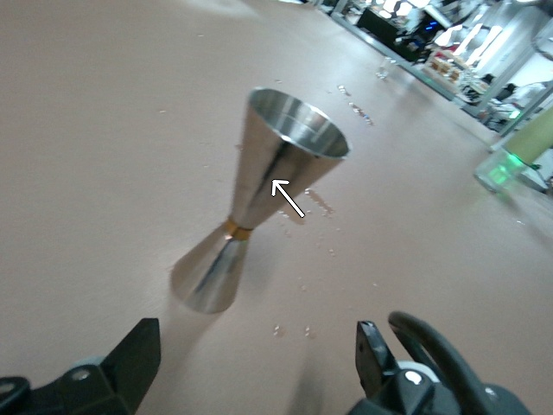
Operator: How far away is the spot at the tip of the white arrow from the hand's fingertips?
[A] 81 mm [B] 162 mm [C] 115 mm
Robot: A
